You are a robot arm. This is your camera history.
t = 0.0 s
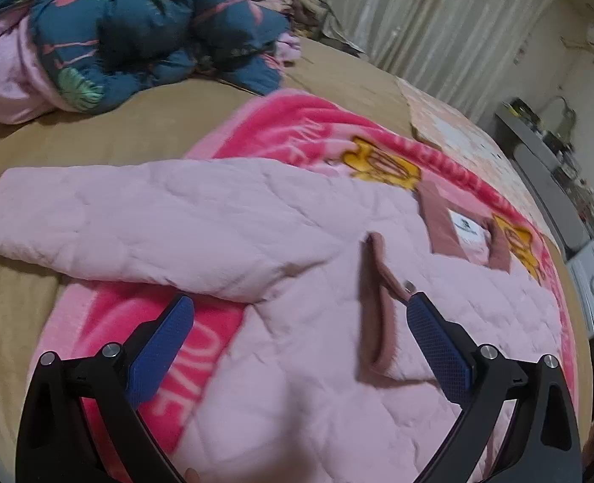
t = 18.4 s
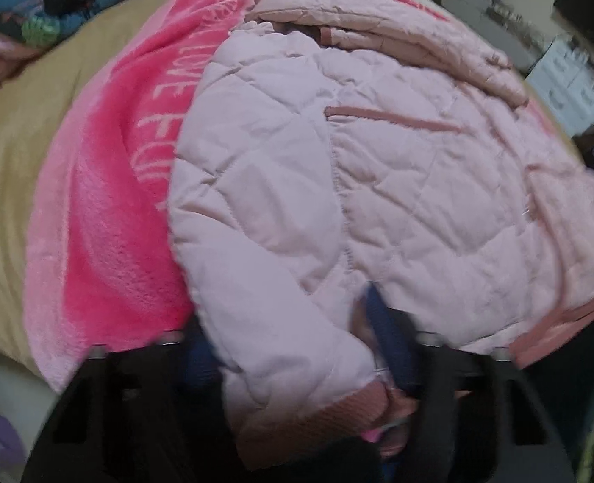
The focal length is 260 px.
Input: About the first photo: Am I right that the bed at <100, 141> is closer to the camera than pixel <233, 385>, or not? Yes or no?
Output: No
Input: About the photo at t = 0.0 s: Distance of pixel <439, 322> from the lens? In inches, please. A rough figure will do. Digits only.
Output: 3
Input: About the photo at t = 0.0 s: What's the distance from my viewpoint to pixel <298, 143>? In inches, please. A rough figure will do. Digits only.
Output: 16
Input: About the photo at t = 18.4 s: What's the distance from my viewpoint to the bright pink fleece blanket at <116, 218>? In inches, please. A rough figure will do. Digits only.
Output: 4
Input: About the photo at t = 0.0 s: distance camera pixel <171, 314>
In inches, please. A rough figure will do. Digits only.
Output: 4
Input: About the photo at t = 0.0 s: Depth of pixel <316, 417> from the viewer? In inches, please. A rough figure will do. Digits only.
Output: 7
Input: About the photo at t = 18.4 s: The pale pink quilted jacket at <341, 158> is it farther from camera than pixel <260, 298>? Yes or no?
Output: Yes
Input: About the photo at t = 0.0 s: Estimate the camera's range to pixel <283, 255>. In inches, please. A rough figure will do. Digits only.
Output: 9
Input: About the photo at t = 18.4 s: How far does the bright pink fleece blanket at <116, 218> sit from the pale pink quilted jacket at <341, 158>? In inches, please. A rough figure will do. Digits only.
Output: 5
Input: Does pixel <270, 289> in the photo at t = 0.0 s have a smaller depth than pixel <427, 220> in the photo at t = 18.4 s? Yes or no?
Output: No
